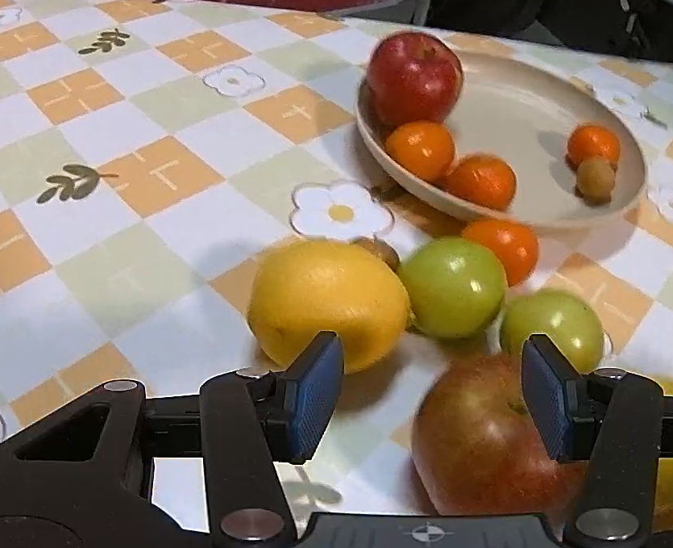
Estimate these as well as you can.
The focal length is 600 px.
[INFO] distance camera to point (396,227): 32.6cm
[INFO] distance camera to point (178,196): 32.2cm
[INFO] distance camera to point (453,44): 50.2cm
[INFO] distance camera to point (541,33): 138.4cm
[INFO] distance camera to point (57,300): 26.4cm
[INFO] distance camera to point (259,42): 45.5cm
